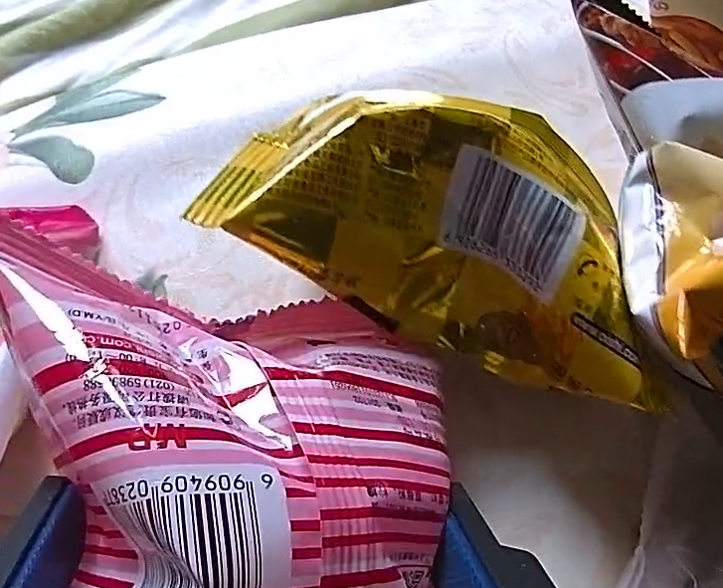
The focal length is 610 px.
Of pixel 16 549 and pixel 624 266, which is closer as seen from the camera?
pixel 16 549

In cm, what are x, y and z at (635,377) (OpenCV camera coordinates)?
(6.6, 1.8, 13.6)

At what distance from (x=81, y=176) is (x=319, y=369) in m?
0.153

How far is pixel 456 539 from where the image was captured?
9.7 centimetres

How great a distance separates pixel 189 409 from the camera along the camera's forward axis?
0.094 meters

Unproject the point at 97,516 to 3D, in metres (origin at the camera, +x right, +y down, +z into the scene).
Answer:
(-0.043, 0.037, 0.090)

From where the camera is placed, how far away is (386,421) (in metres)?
0.114

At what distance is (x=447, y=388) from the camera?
0.180 meters

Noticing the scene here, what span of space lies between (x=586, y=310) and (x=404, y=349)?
4.4 centimetres

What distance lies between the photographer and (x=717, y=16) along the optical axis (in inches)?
6.77

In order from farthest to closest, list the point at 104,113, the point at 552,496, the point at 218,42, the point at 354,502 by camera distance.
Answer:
the point at 218,42 → the point at 104,113 → the point at 552,496 → the point at 354,502

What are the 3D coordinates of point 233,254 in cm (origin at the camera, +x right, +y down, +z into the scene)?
(-4.3, -1.4, 20.3)

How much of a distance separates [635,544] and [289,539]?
0.124 metres

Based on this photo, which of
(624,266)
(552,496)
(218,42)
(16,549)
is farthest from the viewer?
(218,42)

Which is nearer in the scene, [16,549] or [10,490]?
[16,549]

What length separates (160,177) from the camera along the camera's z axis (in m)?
0.218

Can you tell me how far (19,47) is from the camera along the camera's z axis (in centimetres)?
54.1

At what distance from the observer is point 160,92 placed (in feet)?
0.809

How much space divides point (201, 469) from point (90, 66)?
0.567 metres

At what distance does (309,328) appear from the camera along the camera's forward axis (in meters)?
0.126

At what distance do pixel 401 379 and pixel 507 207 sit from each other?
4.3 cm

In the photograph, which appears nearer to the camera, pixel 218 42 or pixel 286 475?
pixel 286 475

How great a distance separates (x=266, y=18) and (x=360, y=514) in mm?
533
